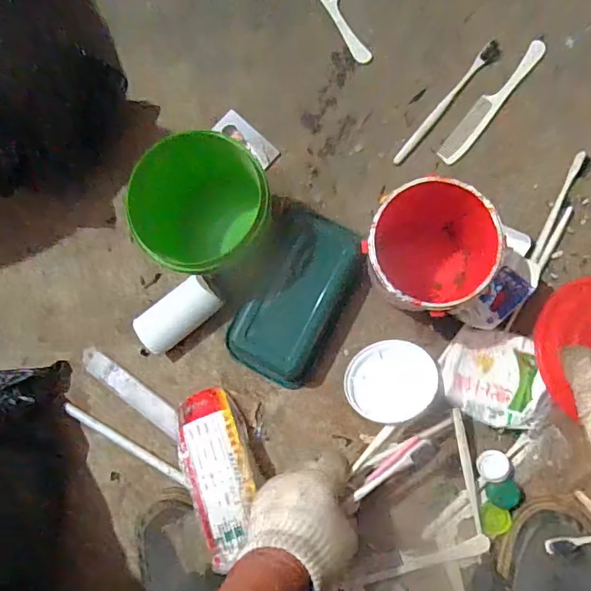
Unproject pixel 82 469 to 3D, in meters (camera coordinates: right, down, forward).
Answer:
(-0.235, 0.193, 0.549)

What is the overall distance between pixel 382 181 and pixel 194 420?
0.329m

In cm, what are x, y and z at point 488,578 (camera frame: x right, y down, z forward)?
(18.7, 27.4, 48.1)

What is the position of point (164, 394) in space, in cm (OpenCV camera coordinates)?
(-14.5, 11.0, 55.2)

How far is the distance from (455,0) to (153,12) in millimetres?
335

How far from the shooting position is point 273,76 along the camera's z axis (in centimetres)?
56.5

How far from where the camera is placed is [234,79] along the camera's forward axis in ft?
1.851

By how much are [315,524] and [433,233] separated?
1.032 ft

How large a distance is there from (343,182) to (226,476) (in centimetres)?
33.6

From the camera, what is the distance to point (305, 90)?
56.3 centimetres

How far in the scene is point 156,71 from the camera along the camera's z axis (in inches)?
22.16

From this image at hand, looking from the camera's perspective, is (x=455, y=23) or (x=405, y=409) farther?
(x=455, y=23)

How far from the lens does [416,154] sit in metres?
0.549

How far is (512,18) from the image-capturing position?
0.538 meters

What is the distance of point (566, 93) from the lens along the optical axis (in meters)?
0.538

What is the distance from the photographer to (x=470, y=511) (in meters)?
0.510

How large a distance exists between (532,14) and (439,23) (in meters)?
0.096

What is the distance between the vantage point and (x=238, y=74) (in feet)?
1.852

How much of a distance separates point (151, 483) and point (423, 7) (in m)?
0.610
